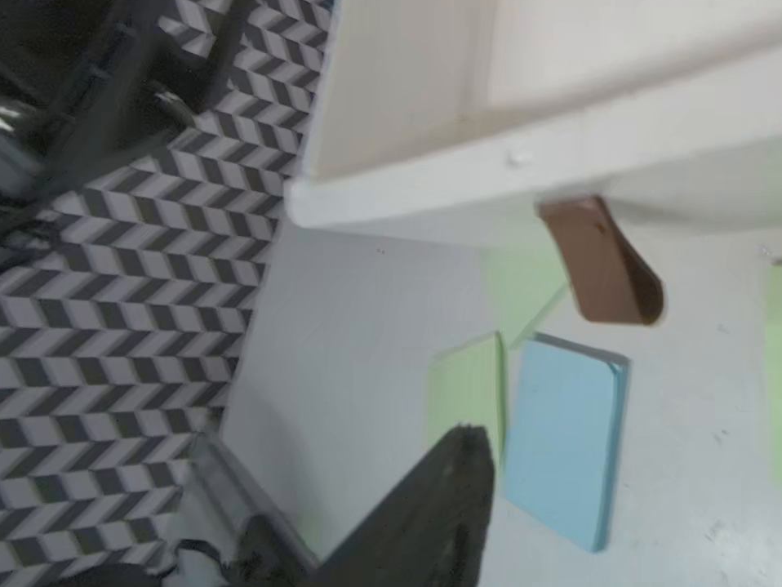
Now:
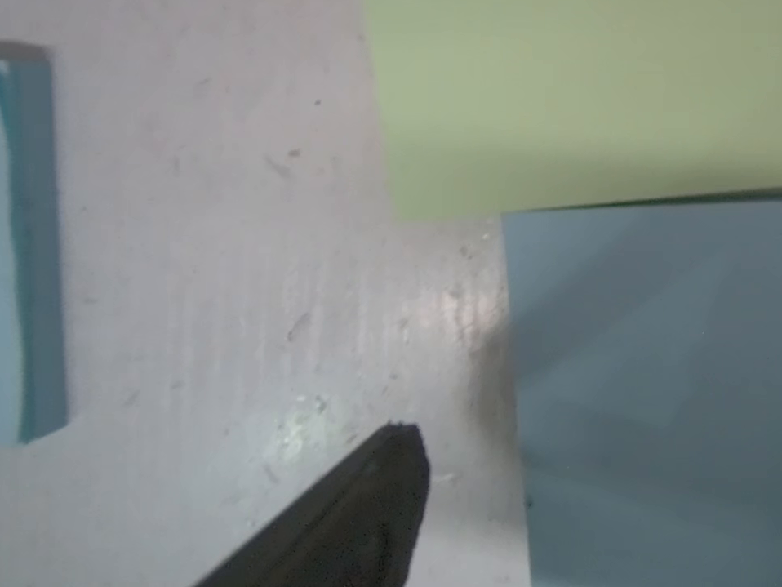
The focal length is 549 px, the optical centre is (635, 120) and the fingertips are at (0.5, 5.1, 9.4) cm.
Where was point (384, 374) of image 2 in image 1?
[755, 568]
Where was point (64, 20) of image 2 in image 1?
[638, 348]
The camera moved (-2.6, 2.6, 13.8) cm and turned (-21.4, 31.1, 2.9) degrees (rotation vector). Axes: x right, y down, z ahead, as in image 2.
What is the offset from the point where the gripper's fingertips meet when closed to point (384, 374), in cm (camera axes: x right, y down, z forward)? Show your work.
In image 1: (755, 568)
Lens distortion: small
Without the rotation = (755, 568) rotated by (21.4, -31.1, -2.9) degrees = (466, 302)
Disparity in x = 466 − 384 = 82 px
Pixels from centre = 466 − 635 = -169 px
Depth = (focal length × move right − pixels from centre × move ahead) / disparity = (549 × (-2.6) − (-169) × 13.8) / 82 = (-1427.4 − (-2332.2)) / 82 = 904.8 / 82 = 11.0 cm
Right of the camera ≈ -5.1 cm
Down from the camera ≈ 4.8 cm
Offset = (right, down, depth) − fingertips = (-5.1, 4.8, 11.0) − (0.5, 5.1, 9.4) = (-5.6, -0.3, 1.6) cm
If I closed now, would that point be between the fingertips? no
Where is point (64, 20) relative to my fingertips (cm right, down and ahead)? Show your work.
In image 1: (638, 348)
Lens distortion: small
Without the rotation = (638, 348) rotated by (21.4, -31.1, -2.9) degrees = (327, 151)
Disparity in x = 327 − 64 = 263 px
Pixels from centre = 327 − 635 = -308 px
Depth = (focal length × move right − pixels from centre × move ahead) / disparity = (549 × (-2.6) − (-308) × 13.8) / 263 = (-1427.4 − (-4250.4)) / 263 = 2823 / 263 = 10.7 cm
Right of the camera ≈ -11.2 cm
Down from the camera ≈ -1.8 cm
Offset = (right, down, depth) − fingertips = (-11.2, -1.8, 10.7) − (0.5, 5.1, 9.4) = (-11.7, -6.9, 1.3) cm
If I closed now, would that point be between the fingertips? no
